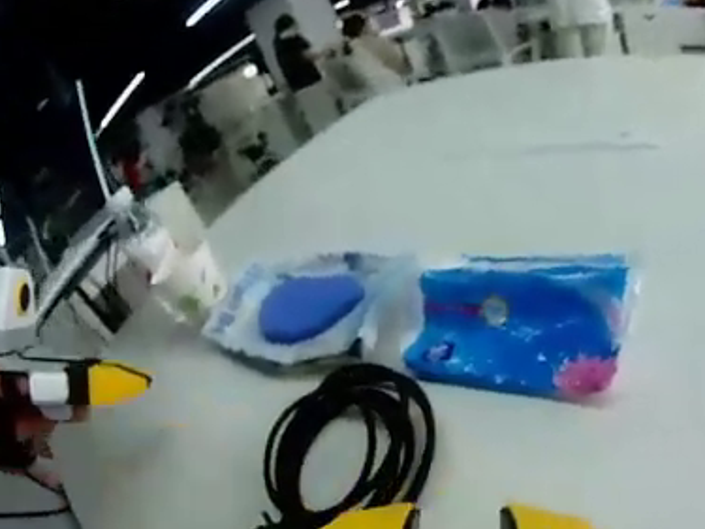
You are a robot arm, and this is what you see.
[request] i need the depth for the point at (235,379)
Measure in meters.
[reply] About 0.323 m
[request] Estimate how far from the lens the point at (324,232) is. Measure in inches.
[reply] About 18.4 in
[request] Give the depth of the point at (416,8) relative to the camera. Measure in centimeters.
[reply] About 291.8 cm
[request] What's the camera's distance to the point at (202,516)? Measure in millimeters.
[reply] About 222 mm
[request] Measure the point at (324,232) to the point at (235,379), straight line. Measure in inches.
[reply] About 8.2 in
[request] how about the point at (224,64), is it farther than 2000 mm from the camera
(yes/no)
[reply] Yes
